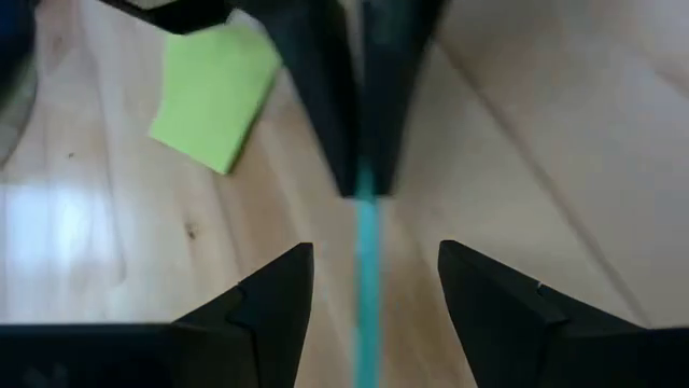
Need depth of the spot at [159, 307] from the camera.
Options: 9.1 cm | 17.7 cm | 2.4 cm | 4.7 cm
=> 17.7 cm
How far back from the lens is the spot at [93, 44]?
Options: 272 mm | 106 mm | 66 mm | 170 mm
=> 272 mm
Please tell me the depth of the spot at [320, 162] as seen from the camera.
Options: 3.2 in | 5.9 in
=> 5.9 in
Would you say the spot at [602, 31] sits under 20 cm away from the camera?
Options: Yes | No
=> Yes
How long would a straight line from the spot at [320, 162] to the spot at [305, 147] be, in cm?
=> 1.2 cm
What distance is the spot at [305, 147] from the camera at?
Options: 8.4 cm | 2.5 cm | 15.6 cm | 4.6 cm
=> 15.6 cm
